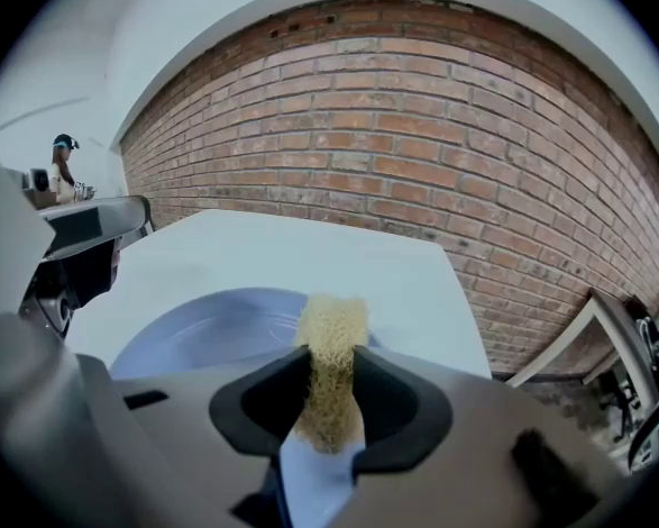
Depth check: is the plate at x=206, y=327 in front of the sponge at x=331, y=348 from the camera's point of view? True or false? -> false
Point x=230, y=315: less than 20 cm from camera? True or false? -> true
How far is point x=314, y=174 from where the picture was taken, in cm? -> 49.9 cm
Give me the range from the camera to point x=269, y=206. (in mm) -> 617 mm
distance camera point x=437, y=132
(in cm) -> 32.3 cm
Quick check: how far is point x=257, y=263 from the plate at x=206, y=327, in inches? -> 6.1 in
